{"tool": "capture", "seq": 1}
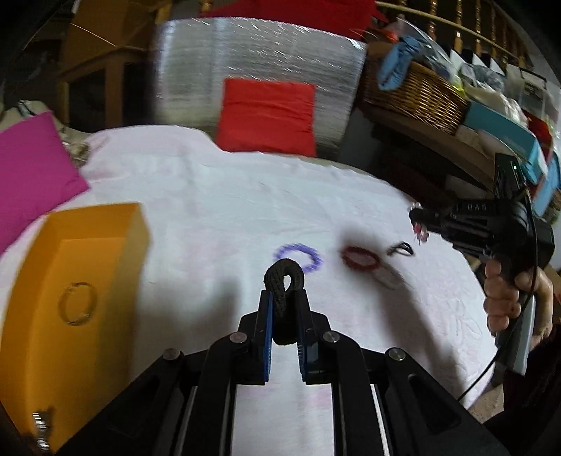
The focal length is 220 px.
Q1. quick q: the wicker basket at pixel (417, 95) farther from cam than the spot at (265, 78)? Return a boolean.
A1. False

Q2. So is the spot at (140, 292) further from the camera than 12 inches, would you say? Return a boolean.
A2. False

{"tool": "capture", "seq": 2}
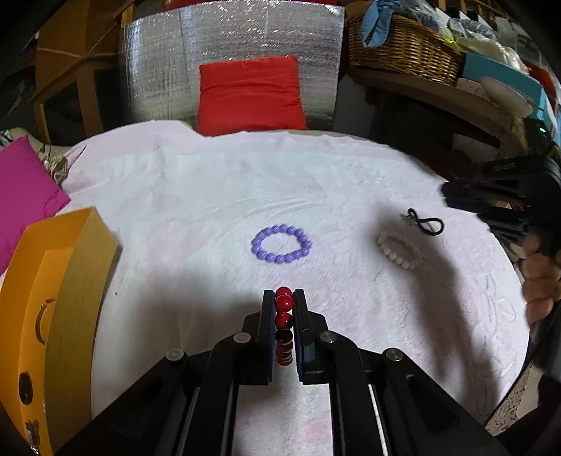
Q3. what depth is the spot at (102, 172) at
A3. 16.2 inches

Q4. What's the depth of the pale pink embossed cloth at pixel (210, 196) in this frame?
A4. 11.9 inches

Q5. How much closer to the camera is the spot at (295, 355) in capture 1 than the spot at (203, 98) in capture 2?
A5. 18.1 inches

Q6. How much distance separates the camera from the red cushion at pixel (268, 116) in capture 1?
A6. 29.9 inches

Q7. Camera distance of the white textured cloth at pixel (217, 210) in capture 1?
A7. 14.3 inches

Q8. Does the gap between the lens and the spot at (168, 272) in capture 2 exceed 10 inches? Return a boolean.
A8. False

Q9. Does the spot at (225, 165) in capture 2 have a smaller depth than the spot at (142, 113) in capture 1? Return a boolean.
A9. True

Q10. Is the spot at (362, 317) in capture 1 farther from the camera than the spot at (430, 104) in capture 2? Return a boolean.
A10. False

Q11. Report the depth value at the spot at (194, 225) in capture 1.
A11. 12.8 inches

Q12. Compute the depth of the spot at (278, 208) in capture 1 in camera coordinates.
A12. 15.6 inches

